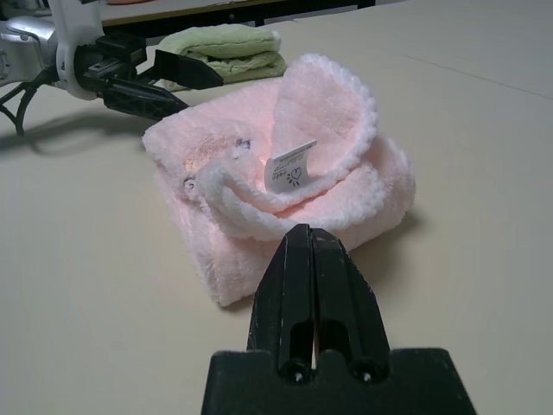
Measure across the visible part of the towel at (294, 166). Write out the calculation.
Physical size ≈ 13.8 cm
Edges: (175, 221), (376, 130)
Apparent size = √((376 - 175)² + (221 - 130)²) = 221 px
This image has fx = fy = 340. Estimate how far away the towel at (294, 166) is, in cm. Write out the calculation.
Distance from the camera = focal length × physical size / apparent size = 340 × 13.8 / 221 = 21.2 cm
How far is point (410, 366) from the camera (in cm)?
6.3
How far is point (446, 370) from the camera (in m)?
0.061
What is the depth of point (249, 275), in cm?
18.0
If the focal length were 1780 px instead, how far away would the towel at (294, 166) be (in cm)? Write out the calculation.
Distance from the camera = focal length × physical size / apparent size = 1780 × 13.8 / 221 = 111.1 cm
